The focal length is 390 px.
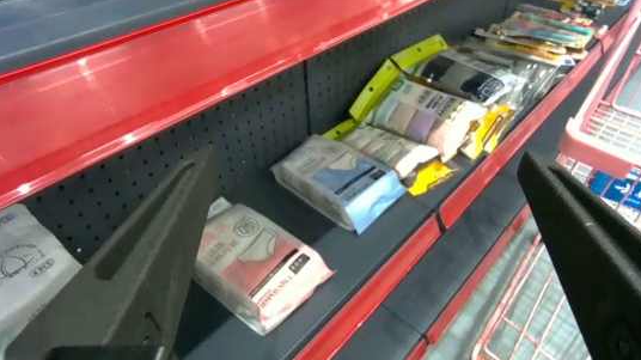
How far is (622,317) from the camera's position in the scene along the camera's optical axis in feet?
0.254

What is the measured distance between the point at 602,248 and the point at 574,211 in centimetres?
1.3

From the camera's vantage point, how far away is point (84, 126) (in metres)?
0.158

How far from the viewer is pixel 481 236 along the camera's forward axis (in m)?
1.050

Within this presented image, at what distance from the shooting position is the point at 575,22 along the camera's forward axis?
1.104 m

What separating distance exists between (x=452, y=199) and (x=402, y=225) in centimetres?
11.2

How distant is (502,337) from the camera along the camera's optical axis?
0.945 m

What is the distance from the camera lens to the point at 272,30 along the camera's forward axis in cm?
20.1

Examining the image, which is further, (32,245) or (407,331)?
(407,331)

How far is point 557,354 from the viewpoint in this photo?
3.029ft

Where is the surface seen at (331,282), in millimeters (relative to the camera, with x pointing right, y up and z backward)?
(17, -142, -541)

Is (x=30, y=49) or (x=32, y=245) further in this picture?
(x=32, y=245)

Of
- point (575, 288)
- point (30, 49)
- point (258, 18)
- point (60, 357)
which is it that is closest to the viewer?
point (60, 357)

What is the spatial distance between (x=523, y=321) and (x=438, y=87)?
2.156 feet

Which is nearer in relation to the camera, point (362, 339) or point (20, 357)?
point (20, 357)

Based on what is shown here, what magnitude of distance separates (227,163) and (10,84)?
52.6cm

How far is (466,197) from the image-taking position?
681 millimetres

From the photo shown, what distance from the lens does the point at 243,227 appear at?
0.566 meters

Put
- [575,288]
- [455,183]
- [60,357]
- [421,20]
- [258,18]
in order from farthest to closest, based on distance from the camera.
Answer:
1. [421,20]
2. [455,183]
3. [258,18]
4. [575,288]
5. [60,357]

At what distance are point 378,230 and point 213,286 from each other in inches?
9.92

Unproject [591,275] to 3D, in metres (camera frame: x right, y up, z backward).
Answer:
(0.063, -0.022, -0.087)

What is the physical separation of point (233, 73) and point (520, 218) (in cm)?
114.5

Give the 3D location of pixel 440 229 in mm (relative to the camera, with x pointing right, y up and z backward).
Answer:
(200, -82, -640)
